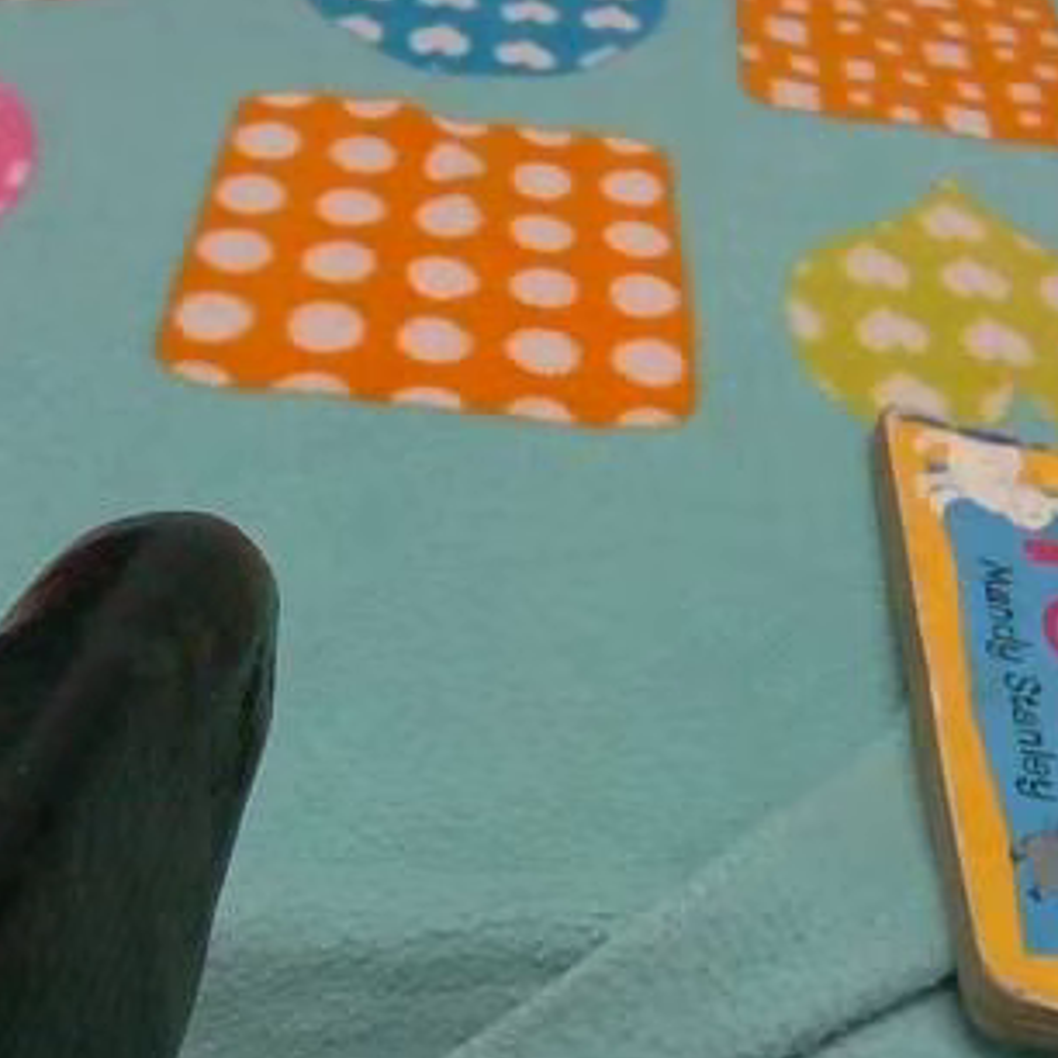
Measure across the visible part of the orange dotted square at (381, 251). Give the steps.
True size ≈ 13.6 cm
Edge pixels: (196, 231), (685, 284)
Size in the image = √((685 − 196)² + (284 − 231)²) = 492 px
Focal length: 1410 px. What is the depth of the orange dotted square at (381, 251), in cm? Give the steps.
Depth = focal length × true size ÷ size in the image = 1410 × 13.6 ÷ 492 = 39.0 cm
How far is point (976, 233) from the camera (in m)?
0.45
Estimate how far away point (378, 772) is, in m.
0.27
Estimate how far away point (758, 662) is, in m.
0.31
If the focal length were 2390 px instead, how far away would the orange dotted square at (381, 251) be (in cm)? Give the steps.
Depth = focal length × true size ÷ size in the image = 2390 × 13.6 ÷ 492 = 66.1 cm
